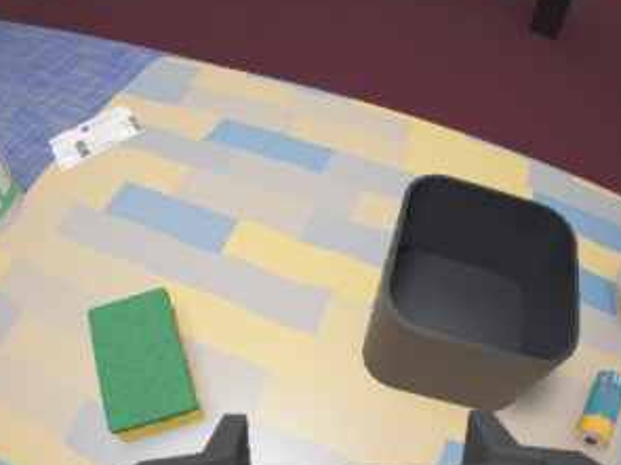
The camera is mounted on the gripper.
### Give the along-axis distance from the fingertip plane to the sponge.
127 millimetres

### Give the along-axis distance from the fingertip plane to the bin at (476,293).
206 millimetres

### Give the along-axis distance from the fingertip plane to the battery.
123 millimetres

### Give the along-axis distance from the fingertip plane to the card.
307 millimetres

